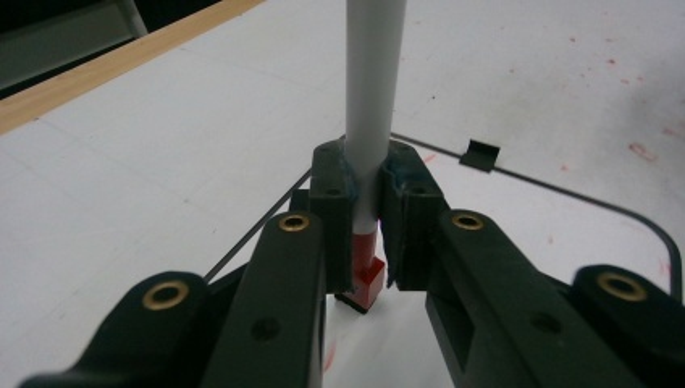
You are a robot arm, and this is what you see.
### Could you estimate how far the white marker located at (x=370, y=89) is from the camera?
~8.5 cm

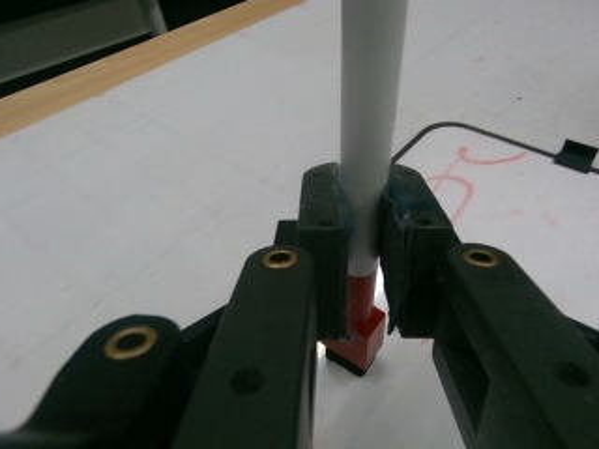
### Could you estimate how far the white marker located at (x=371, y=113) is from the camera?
~8.6 cm

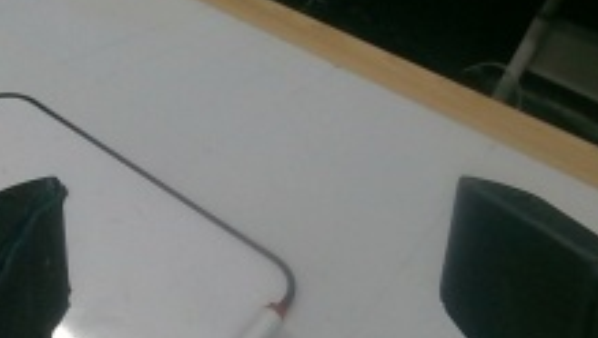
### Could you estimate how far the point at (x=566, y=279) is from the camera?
~7.8 cm

